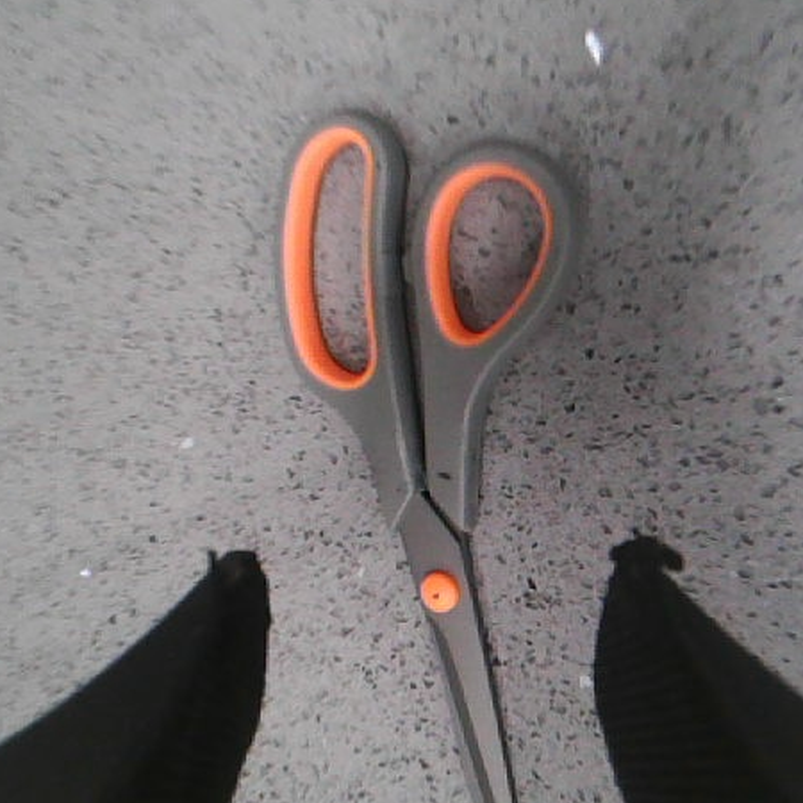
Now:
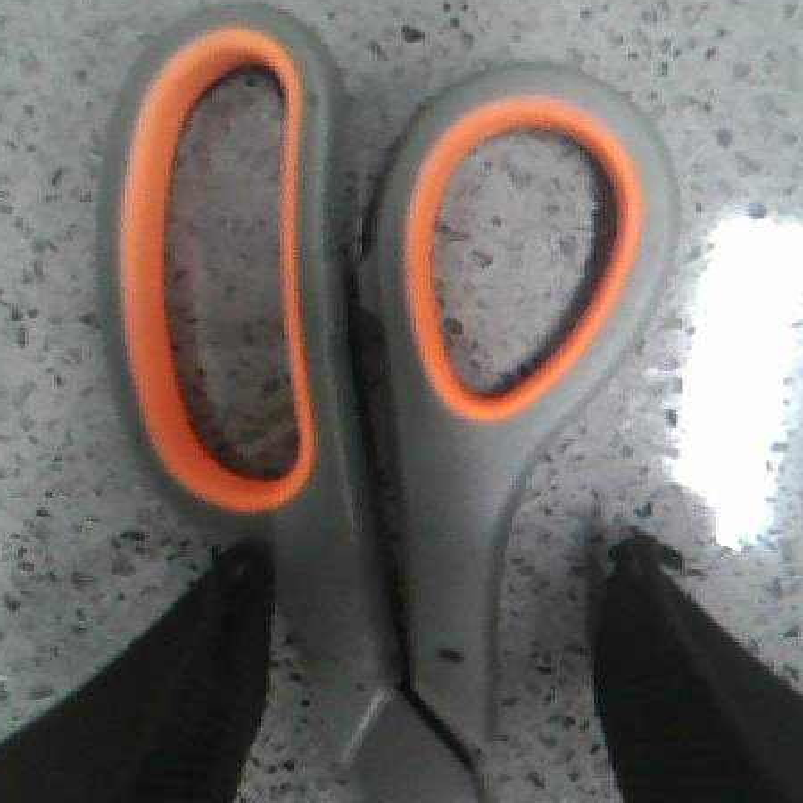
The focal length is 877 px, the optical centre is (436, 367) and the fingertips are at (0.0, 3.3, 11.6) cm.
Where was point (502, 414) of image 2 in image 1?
[476, 343]
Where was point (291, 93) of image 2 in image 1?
[368, 161]
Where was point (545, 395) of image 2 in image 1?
[500, 332]
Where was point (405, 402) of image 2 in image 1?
[424, 334]
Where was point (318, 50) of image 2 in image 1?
[387, 136]
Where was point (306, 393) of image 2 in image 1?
[372, 326]
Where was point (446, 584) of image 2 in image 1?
[446, 437]
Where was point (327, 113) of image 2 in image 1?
[388, 171]
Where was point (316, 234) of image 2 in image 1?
[379, 239]
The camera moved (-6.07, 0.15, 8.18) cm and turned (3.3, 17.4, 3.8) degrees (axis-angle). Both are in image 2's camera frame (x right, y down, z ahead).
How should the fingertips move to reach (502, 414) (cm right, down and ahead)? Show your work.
Match in image 1: (476, 343)
Lens distortion: small
Corrected for the turn = (476, 343) rotated by (-3.3, -17.4, -3.8) degrees = (205, 400)
Shift in x = 205 − 502 = -297 px
Pixels from centre = 205 − 436 = -231 px
Depth = (focal length × move right − pixels from centre × move ahead) / shift = (877 × (-6.07) − (-231) × 8.18) / (-297) = (-5323.39 − (-1889.58)) / (-297) = -3433.81 / (-297) = 11.6 cm
Right of the camera = (x − centre x) × depth / focal length = (502 − 436) × 11.6 / 877 = 0.9 cm
Down from the camera = (y − centre y) × depth / focal length = (414 − 367) × 11.6 / 877 = 0.6 cm
Offset = (right, down, depth) − fingertips = (0.9, 0.6, 11.6) − (0.0, 3.3, 11.6) = (0.9, -2.7, 0.0) cm
Between the fingers? no
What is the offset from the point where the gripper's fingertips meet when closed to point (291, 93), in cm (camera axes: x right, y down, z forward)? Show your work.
Match in image 1: (368, 161)
Lens distortion: small
Corrected for the turn = (368, 161) rotated by (-3.3, -17.4, -3.8) degrees = (74, 215)
Shift in x = 74 − 291 = -217 px
Pixels from centre = 74 − 436 = -362 px
Depth = (focal length × move right − pixels from centre × move ahead) / shift = (877 × (-6.07) − (-362) × 8.18) / (-217) = (-5323.39 − (-2961.16)) / (-217) = -2362.23 / (-217) = 10.9 cm
Right of the camera = (x − centre x) × depth / focal length = (291 − 436) × 10.9 / 877 = -1.8 cm
Down from the camera = (y − centre y) × depth / focal length = (93 − 367) × 10.9 / 877 = -3.4 cm
Offset = (right, down, depth) − fingertips = (-1.8, -3.4, 10.9) − (0.0, 3.3, 11.6) = (-1.8, -6.7, -0.7) cm
Between the fingers? no
